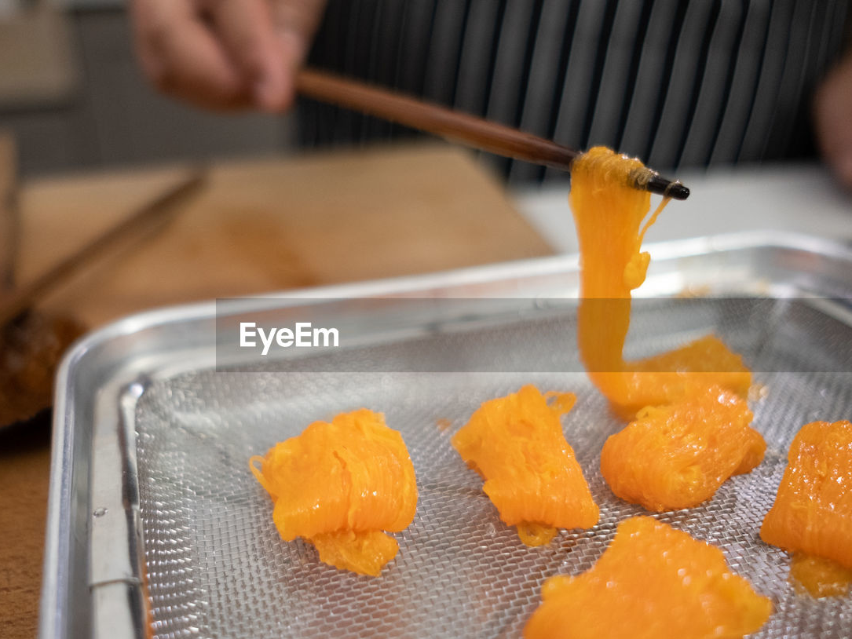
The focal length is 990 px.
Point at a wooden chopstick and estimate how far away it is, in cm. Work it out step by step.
Location: (456, 127)
Edge pixels: (297, 78), (689, 193)
Apparent size = √((689 − 297)² + (193 − 78)²) = 409 px
Real size ≈ 15.6 cm
Depth = focal length × real size / apparent size = 990 × 15.6 / 409 = 37.8 cm
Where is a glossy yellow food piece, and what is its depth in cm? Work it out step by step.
Location: (615, 286)
Edge pixels: (583, 155), (667, 402)
Apparent size = √((667 − 583)² + (402 − 155)²) = 261 px
Real size ≈ 9.2 cm
Depth = focal length × real size / apparent size = 990 × 9.2 / 261 = 34.9 cm
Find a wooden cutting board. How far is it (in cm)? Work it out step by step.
Location: (276, 228)
Edge pixels: (23, 247), (510, 207)
Apparent size = √((510 − 23)² + (247 − 207)²) = 489 px
Real size ≈ 25.8 cm
Depth = focal length × real size / apparent size = 990 × 25.8 / 489 = 52.2 cm
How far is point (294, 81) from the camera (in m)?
0.481
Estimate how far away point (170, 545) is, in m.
0.308
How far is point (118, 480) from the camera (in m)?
0.318
